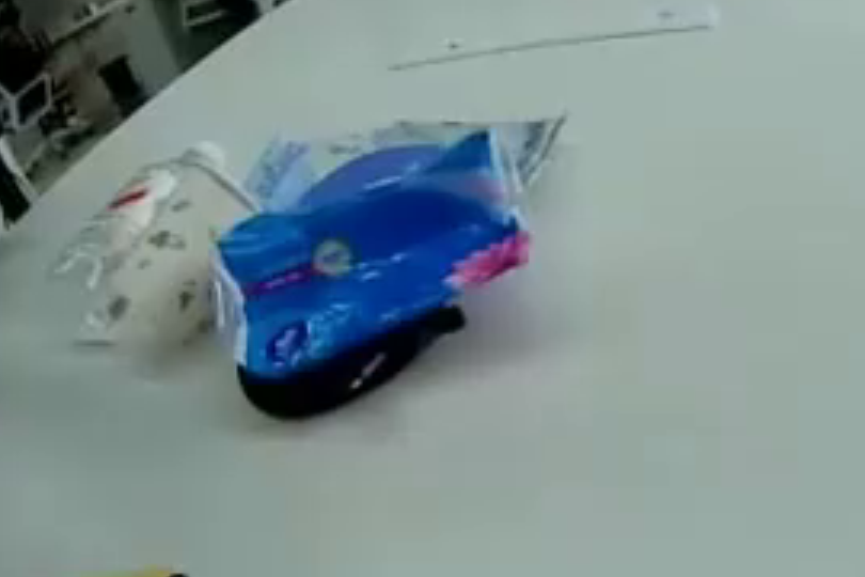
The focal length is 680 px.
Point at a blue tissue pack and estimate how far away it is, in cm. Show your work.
Position in the image: (408, 225)
Opposite edges: (233, 342), (518, 183)
Size in the image = √((518 - 233)² + (342 - 183)²) = 326 px
Real size ≈ 14.0 cm
Distance from the camera = focal length × real size / size in the image = 680 × 14.0 / 326 = 29.2 cm
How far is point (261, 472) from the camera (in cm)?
25.6
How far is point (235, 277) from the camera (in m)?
0.27
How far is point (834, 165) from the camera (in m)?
0.32
